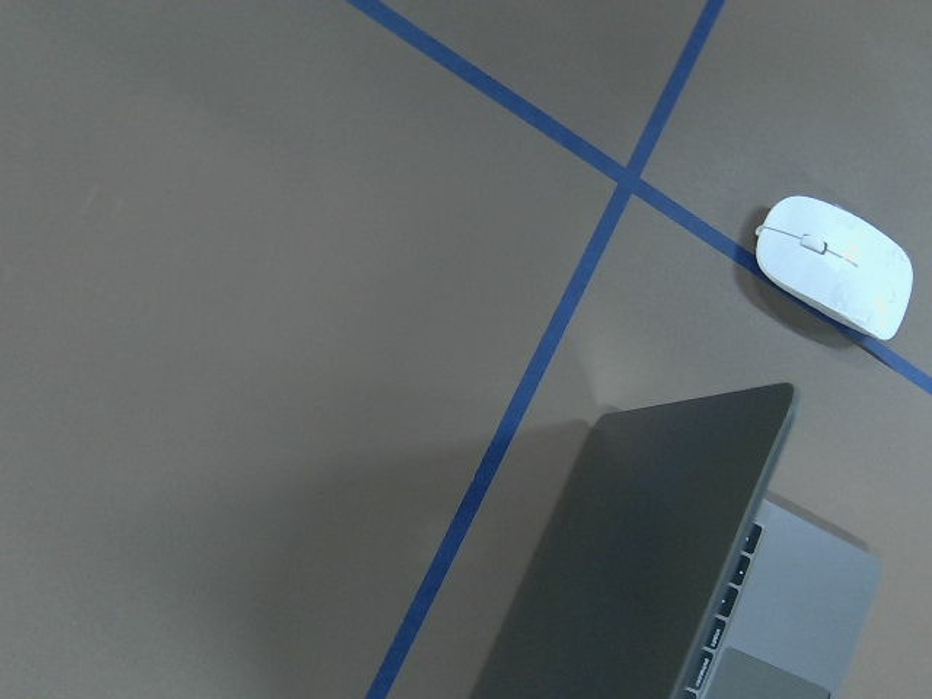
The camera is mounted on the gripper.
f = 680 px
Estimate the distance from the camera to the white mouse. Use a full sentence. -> As far as I can tell, the white mouse is 15.0 inches from the camera.
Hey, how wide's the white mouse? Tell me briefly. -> The width of the white mouse is 2.4 inches.
